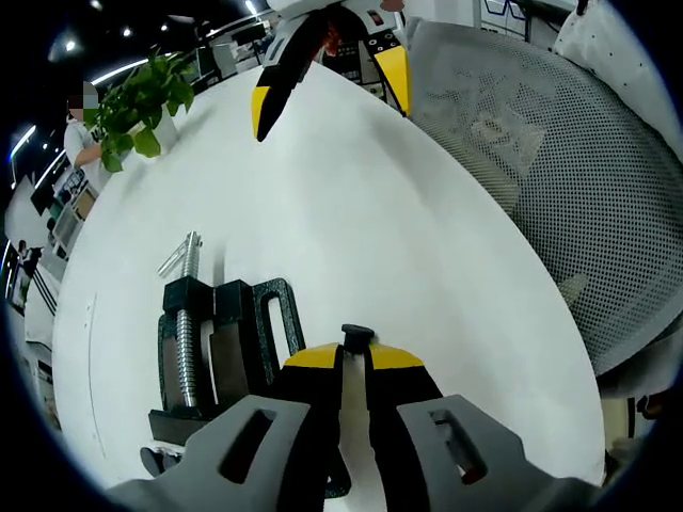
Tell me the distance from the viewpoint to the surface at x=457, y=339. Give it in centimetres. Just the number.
11.7

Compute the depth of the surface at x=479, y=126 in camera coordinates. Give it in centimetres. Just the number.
19.1

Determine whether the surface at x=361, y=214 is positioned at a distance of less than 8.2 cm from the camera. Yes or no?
no

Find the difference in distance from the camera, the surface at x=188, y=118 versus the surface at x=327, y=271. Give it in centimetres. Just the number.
43.7

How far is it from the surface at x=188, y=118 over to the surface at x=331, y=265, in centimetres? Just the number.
90.1

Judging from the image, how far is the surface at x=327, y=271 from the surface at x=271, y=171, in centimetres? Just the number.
15.2

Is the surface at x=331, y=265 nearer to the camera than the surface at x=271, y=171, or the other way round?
surface at x=331, y=265

